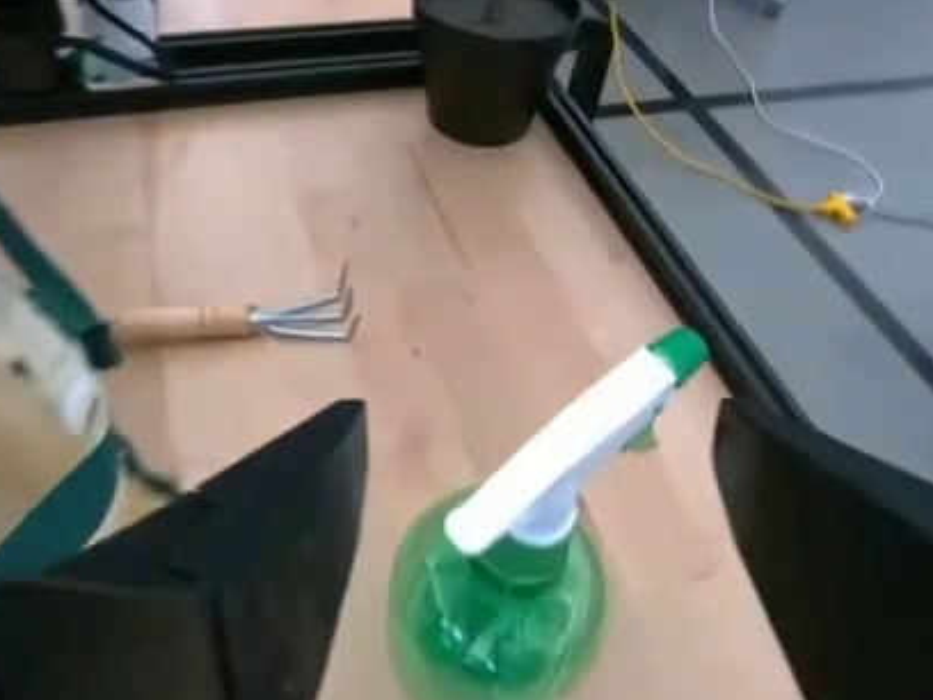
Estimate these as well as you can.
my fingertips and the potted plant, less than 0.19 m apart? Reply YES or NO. NO
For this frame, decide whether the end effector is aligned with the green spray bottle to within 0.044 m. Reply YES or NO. NO
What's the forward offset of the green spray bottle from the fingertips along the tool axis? The forward offset of the green spray bottle from the gripper's fingertips along the approach axis is 0.094 m.
